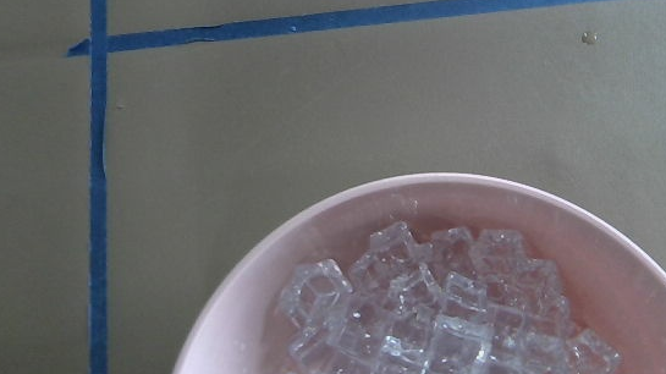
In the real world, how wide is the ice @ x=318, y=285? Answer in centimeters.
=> 3.2 cm.
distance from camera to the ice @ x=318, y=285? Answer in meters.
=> 0.257 m.
